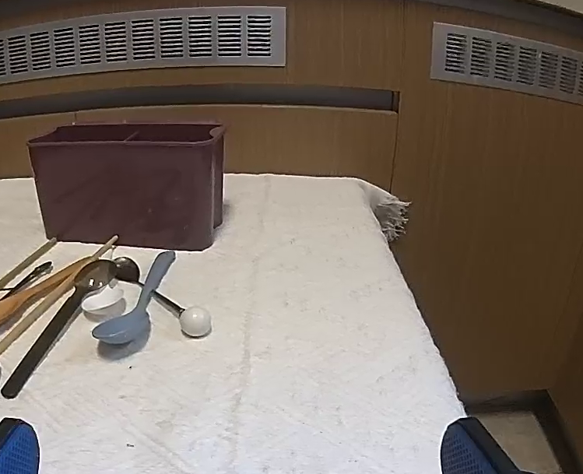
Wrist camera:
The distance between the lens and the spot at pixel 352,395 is 28.2 cm.
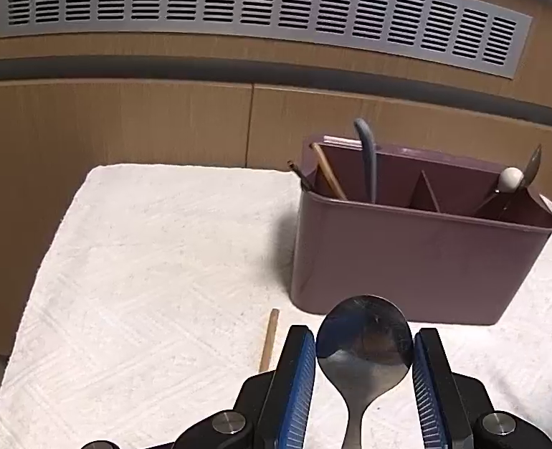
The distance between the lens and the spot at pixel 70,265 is 33.9 cm.
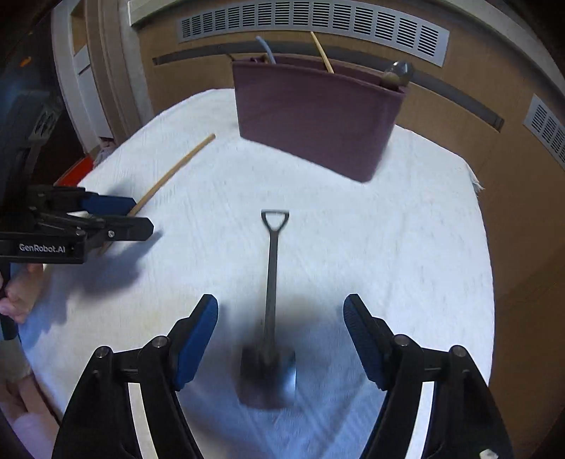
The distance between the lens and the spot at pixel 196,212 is 18.5 cm.
